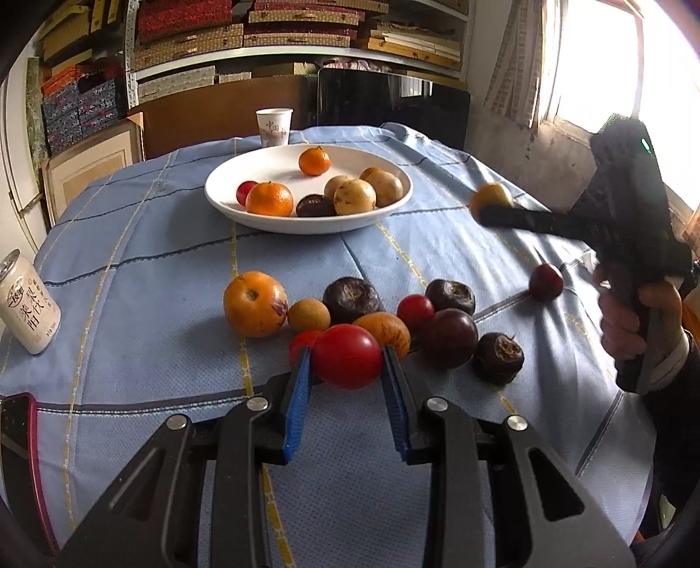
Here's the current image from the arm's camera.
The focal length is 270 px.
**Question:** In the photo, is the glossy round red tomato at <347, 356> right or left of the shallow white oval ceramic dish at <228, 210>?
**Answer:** right

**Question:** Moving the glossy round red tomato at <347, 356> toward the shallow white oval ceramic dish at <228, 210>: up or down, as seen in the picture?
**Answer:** up

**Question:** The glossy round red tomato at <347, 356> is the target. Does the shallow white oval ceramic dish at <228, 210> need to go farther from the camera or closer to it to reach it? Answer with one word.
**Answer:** closer

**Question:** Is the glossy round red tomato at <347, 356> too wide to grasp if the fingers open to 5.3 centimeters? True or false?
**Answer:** false

